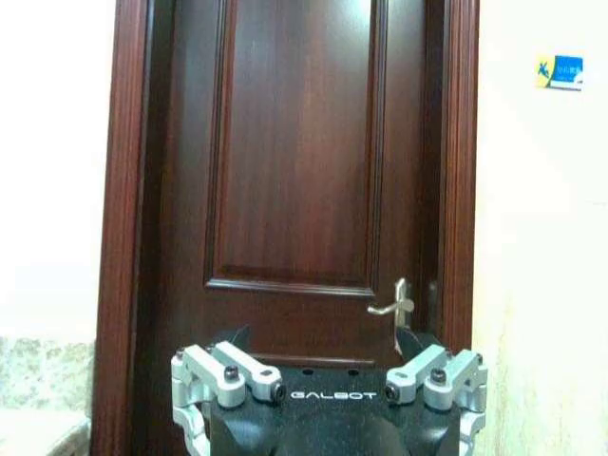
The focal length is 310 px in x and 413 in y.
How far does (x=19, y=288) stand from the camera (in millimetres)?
717

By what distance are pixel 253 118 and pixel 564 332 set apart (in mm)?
912

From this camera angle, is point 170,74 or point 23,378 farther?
point 170,74

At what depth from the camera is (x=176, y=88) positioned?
33.77 inches

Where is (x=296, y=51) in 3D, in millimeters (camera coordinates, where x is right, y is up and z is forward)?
(-38, 377, 880)

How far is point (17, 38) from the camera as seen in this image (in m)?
0.76

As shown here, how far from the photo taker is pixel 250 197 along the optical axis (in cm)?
87.0

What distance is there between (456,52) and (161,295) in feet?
2.94

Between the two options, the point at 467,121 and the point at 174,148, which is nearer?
the point at 467,121

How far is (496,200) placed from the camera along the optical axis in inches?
30.82

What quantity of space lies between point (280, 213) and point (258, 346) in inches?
10.98

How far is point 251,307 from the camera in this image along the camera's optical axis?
844mm

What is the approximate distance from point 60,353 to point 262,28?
798mm

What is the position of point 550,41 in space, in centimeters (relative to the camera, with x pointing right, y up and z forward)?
(62.7, 36.7, 81.3)

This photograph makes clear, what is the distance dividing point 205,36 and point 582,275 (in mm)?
1104

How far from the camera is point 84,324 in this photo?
72.0cm

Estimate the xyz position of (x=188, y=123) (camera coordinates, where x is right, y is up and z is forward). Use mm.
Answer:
(-338, 221, 860)

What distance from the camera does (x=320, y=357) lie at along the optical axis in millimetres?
836

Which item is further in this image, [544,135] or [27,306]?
[544,135]

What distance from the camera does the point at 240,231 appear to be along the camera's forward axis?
2.836 feet

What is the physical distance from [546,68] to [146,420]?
1233mm
